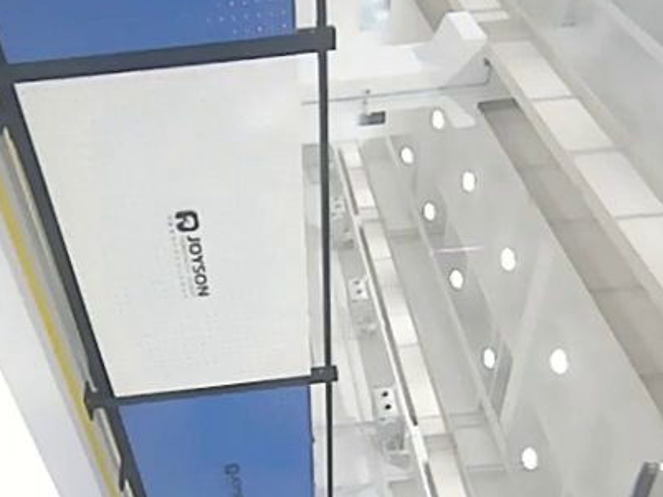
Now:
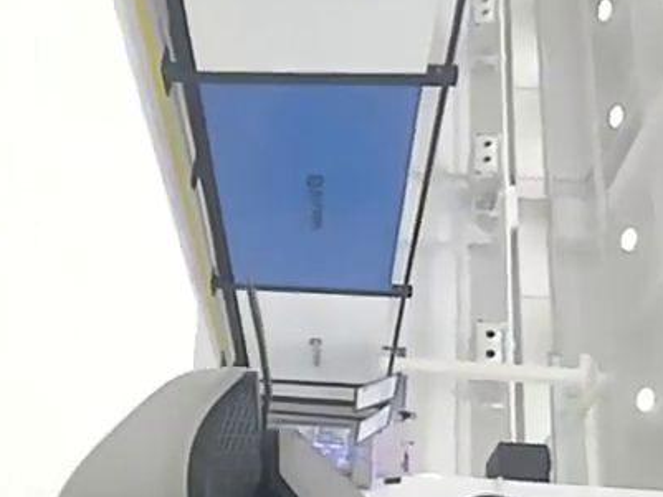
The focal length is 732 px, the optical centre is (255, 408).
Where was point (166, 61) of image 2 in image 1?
[87, 393]
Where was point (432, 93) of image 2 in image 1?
[318, 387]
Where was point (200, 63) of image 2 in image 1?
[118, 391]
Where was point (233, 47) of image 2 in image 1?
[145, 376]
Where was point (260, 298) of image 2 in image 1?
out of view
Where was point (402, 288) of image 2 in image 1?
out of view
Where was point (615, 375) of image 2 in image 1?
out of view
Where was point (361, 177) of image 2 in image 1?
[275, 460]
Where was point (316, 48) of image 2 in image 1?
[217, 367]
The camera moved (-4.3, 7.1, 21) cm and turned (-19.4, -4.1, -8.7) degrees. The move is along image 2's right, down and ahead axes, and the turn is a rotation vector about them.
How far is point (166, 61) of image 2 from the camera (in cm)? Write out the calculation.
In image 1: (87, 393)
Lens distortion: small
Corrected for the turn = (87, 393) rotated by (19.4, 4.1, 8.7) degrees = (156, 113)
Disparity in y = 113 - 61 = 52 px
Pixels from centre = 113 - 408 = -295 px
Depth = (focal length * move down - pixels from centre * move ahead) / disparity = (732 * 7.1 - (-295) * 21) / 52 = (5197.2 - (-6195)) / 52 = 11392.2 / 52 = 219.1 cm
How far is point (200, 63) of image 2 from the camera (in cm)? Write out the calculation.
In image 1: (118, 391)
Lens distortion: small
Corrected for the turn = (118, 391) rotated by (19.4, 4.1, 8.7) degrees = (188, 115)
Disparity in y = 115 - 63 = 52 px
Pixels from centre = 115 - 408 = -293 px
Depth = (focal length * move down - pixels from centre * move ahead) / disparity = (732 * 7.1 - (-293) * 21) / 52 = (5197.2 - (-6153)) / 52 = 11350.2 / 52 = 218.3 cm
